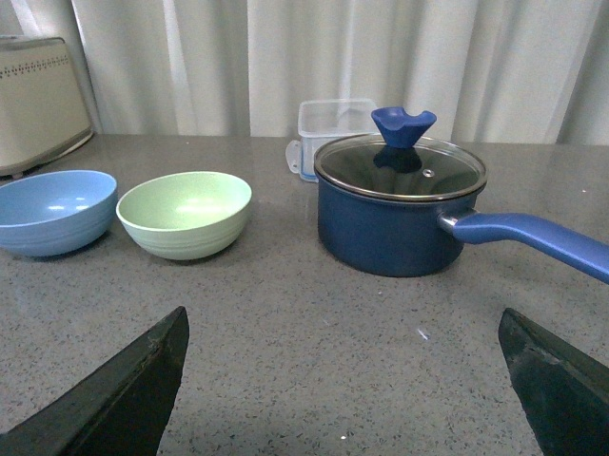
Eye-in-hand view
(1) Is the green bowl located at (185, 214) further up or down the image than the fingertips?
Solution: up
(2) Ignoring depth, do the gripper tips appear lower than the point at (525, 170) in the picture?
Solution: yes
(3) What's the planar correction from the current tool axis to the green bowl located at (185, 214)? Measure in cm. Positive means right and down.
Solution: [-14.7, 13.0]
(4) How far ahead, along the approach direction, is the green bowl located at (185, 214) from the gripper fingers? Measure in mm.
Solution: 312
